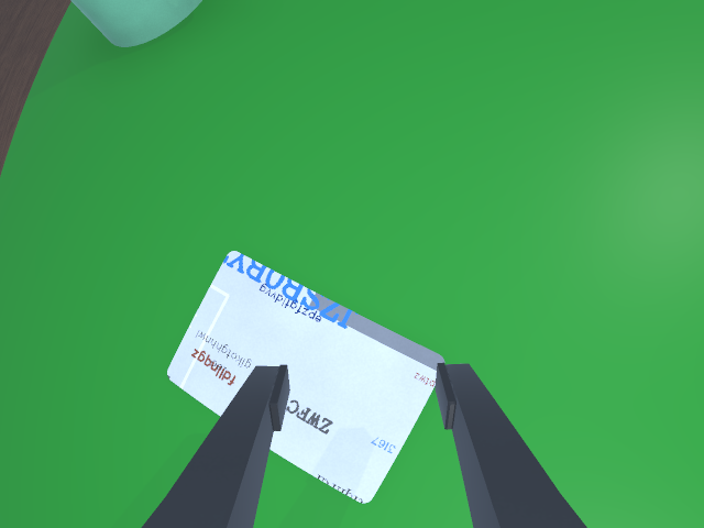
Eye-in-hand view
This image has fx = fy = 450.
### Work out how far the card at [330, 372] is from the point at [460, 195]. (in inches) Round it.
3 inches

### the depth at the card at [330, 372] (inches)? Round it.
6 inches

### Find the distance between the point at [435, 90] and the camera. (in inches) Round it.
6 inches

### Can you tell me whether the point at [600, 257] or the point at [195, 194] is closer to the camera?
the point at [600, 257]

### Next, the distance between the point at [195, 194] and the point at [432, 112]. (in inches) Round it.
4 inches

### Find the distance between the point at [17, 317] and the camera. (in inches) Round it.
7 inches

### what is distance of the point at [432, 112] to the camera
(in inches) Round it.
6 inches

